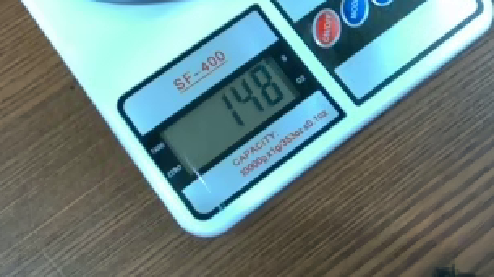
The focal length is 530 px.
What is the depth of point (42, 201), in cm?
21.1
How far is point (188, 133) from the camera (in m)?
0.195
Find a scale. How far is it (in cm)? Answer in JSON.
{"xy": [240, 49], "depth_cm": 20.2}
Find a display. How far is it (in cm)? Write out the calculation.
Pixel: (251, 99)
Edge pixels: (175, 153), (284, 74)
Size in pixels = sqrt((284 - 175)**2 + (153 - 74)**2) = 135 px
Real size ~ 5.1 cm
Distance = focal length * real size / size in pixels = 530 * 5.1 / 135 = 20.0 cm
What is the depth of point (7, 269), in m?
0.203
